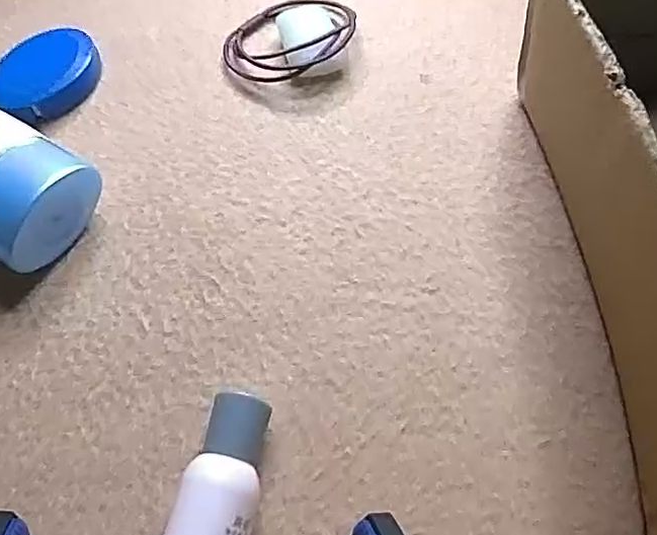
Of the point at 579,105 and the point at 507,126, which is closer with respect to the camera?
the point at 579,105

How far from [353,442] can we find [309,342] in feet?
0.103

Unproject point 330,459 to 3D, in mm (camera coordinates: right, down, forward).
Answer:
(1, 50, 158)

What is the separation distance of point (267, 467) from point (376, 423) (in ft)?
0.102

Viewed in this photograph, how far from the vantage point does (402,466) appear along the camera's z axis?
0.156m

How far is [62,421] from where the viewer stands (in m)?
0.166

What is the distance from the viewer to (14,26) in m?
0.271

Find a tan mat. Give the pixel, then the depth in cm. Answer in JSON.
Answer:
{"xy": [286, 285], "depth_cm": 18.5}

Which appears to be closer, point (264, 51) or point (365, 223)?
point (365, 223)

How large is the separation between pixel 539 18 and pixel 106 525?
7.65 inches

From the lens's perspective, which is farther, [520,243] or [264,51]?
[264,51]

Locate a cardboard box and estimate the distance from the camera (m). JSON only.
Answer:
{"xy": [578, 145], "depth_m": 0.170}

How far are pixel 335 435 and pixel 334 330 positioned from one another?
0.030m

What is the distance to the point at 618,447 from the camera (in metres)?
0.155

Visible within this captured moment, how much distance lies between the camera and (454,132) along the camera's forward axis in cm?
21.2

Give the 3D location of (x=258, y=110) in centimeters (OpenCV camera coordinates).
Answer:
(-2.4, -5.7, 22.2)

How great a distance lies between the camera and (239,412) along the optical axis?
0.494 ft

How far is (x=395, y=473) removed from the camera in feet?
0.510

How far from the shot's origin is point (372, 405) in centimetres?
16.5
